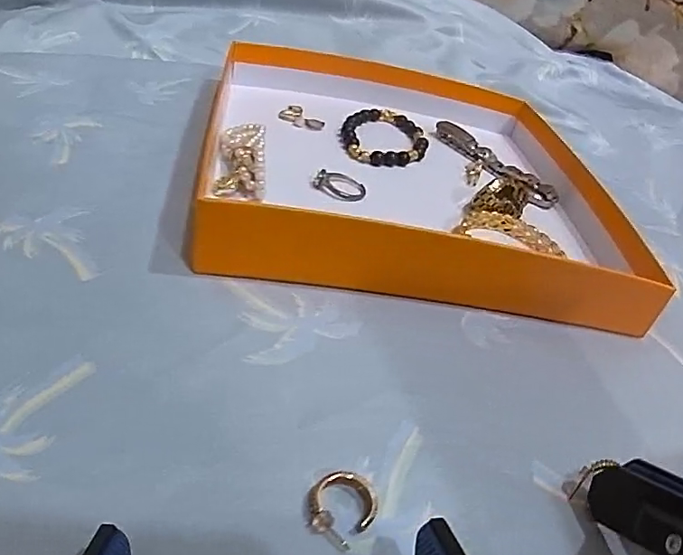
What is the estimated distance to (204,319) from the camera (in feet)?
0.584

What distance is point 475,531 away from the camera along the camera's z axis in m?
0.139

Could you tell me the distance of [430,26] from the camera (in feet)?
1.453

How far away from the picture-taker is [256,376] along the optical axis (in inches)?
6.46

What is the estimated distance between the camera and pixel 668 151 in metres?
0.441

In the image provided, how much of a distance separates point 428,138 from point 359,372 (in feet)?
0.694

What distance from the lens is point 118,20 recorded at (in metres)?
0.385

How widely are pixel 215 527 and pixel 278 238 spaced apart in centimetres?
9.8

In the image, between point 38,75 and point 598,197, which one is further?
point 38,75

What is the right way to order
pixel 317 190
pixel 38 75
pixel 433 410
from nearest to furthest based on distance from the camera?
pixel 433 410 < pixel 317 190 < pixel 38 75

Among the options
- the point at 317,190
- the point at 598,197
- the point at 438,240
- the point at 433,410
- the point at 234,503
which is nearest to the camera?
the point at 234,503

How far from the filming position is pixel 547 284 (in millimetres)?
211

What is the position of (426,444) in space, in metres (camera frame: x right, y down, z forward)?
(0.026, 0.049, 0.159)

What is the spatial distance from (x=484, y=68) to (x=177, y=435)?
0.417 meters

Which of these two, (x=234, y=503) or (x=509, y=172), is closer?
(x=234, y=503)

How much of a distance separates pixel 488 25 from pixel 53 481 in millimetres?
496

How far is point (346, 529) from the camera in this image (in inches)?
5.16

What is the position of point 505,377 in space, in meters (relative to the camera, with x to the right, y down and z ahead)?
(0.059, 0.034, 0.191)

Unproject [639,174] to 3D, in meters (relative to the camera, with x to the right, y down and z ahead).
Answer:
(0.248, -0.096, 0.414)

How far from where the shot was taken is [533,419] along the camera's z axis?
0.585 feet

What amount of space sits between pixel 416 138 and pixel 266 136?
0.092m

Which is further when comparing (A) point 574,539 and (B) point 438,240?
(B) point 438,240

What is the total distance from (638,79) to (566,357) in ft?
1.785
